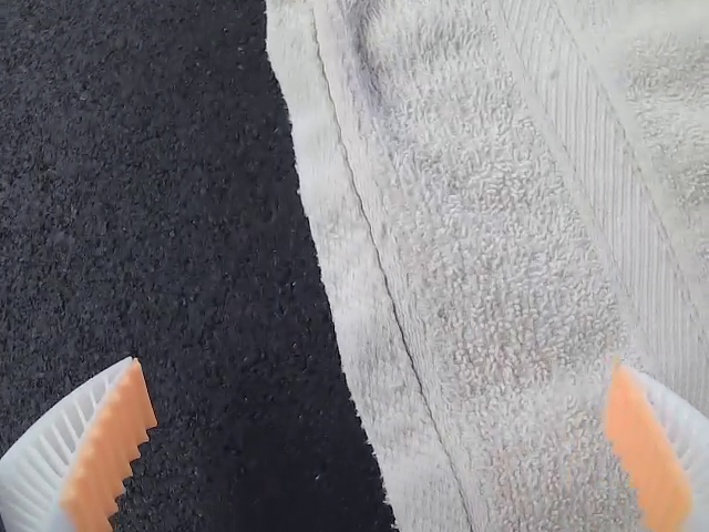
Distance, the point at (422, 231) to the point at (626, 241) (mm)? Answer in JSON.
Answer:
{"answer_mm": 50}
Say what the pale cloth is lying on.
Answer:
The pale cloth is lying on a dark, rough-textured surface.
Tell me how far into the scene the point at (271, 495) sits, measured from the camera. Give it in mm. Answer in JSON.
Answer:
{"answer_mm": 123}
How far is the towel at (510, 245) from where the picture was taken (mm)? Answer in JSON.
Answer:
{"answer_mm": 136}
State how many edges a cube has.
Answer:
A cube has twelve edges.
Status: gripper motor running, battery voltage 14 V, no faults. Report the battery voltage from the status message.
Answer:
The battery voltage is 14 V.
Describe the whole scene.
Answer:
A whitish terry cloth with a stitched hem and a ribbed woven band covers the right side of the view, on top of a dark, textured surface. Two white gripper fingers with orange ridged pads reach in from the lower left and lower right.
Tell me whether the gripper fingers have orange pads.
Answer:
Yes, they do.
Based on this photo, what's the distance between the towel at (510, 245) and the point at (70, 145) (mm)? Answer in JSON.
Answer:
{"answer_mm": 115}
